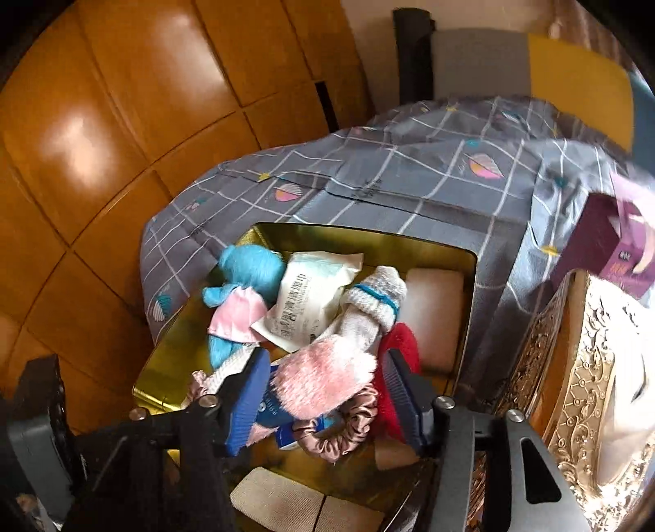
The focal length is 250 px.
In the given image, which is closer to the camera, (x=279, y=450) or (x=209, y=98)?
(x=279, y=450)

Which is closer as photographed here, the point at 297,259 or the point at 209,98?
the point at 297,259

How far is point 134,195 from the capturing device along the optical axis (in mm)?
597

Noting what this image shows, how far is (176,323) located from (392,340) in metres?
0.234

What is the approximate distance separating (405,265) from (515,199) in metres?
0.235

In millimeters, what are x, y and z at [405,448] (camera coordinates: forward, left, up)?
(137, -54, -110)

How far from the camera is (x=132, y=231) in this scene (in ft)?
2.088

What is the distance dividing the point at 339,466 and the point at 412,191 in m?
0.362

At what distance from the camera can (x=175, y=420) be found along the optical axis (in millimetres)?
65

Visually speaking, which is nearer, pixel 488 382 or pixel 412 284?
pixel 488 382

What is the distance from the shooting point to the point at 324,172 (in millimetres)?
423

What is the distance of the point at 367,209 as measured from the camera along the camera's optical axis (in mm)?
356

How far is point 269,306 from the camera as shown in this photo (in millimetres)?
259

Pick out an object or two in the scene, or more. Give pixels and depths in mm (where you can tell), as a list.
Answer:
- purple tissue box [610, 250]
- pink dress [242, 295]: 247 mm
- white wipes pack [307, 299]: 229 mm
- striped white sock [373, 311]: 194 mm
- ornate gold box lid [581, 389]

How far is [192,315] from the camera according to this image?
27.0 cm

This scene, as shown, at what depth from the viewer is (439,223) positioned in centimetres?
29.1

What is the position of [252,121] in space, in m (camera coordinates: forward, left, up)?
(0.780, 0.275, 0.624)

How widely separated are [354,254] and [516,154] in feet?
1.235
